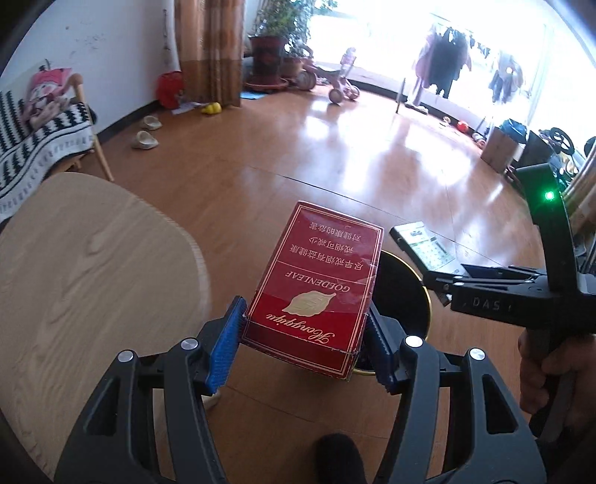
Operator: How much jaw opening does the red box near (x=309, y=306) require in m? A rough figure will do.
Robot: 0.05 m.
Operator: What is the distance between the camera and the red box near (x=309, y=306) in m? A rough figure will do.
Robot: 0.10 m.
